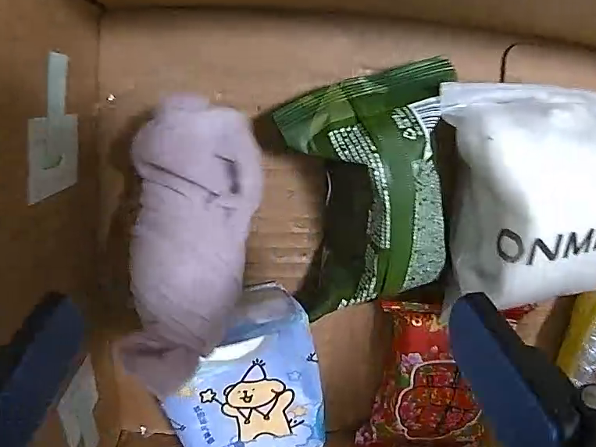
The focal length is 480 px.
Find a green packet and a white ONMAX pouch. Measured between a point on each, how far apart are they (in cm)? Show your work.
Green packet: at (377, 191), depth ~ 19.9 cm
White ONMAX pouch: at (541, 191), depth ~ 18.2 cm
Difference across the image ~ 7.2 cm
Depth difference = 19.9 - 18.2 = 1.7 cm
Distance = sqrt(difference across the image**2 + depth difference**2) = sqrt(7.2**2 + 1.7**2) = 7.4 cm
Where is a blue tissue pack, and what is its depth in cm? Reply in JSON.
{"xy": [252, 398], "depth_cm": 22.4}
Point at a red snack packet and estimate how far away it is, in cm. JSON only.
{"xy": [424, 387], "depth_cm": 22.9}
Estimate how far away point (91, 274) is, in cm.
22.9
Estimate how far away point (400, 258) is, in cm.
20.7
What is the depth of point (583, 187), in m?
0.18
